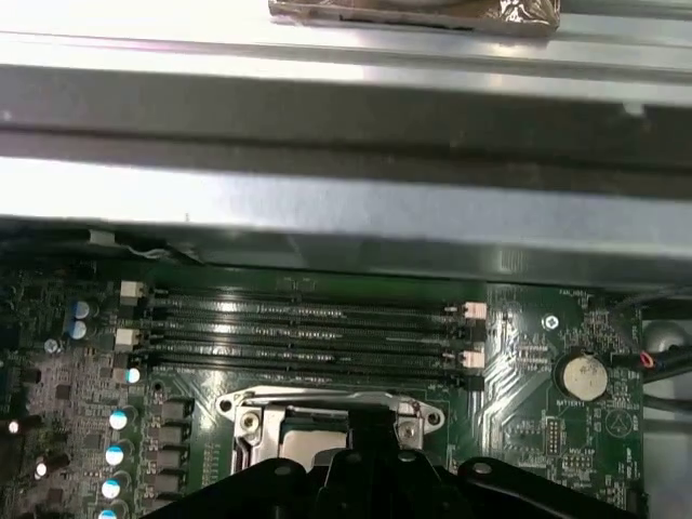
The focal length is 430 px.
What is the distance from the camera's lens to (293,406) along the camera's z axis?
0.190 meters

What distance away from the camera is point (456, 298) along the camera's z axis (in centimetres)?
19.5

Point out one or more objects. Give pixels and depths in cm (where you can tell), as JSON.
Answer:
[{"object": "cover", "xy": [325, 409], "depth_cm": 19.0}, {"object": "case wall", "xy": [325, 205]}]

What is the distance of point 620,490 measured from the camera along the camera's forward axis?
7.50 inches

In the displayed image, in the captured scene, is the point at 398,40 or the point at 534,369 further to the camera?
the point at 398,40

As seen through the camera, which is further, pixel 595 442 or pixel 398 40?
pixel 398 40

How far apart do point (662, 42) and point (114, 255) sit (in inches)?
12.09

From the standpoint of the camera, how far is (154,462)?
0.190 meters

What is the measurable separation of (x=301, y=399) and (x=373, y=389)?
3.3 centimetres

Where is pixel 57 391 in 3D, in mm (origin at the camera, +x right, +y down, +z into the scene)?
(-129, 58, 192)

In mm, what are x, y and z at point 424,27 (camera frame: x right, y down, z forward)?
(45, -132, 237)

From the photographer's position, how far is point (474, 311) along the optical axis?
0.181 metres

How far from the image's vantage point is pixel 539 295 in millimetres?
199

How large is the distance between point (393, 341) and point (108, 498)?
0.144 meters

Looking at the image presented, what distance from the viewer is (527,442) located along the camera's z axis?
0.631ft

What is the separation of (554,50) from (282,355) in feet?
0.720

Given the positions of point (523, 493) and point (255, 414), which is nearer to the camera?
point (523, 493)

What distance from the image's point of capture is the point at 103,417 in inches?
7.55
